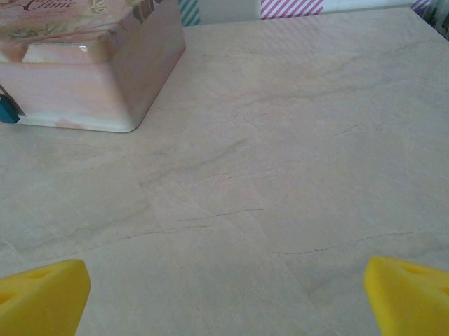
Please report the distance between the fingertips and the pink tin at (86, 64).
19 cm
